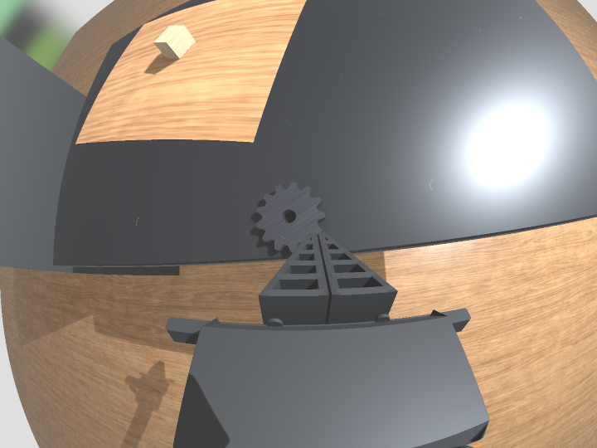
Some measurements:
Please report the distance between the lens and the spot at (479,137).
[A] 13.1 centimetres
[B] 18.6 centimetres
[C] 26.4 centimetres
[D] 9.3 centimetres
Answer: B
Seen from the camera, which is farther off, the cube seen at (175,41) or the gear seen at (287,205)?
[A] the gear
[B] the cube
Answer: B
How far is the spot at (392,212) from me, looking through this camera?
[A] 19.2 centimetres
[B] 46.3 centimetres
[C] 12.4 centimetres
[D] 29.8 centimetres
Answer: A
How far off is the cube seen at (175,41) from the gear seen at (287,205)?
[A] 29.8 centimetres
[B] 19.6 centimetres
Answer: A
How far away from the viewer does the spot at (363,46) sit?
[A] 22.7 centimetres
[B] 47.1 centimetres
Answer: A
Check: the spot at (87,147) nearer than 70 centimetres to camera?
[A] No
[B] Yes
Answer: B
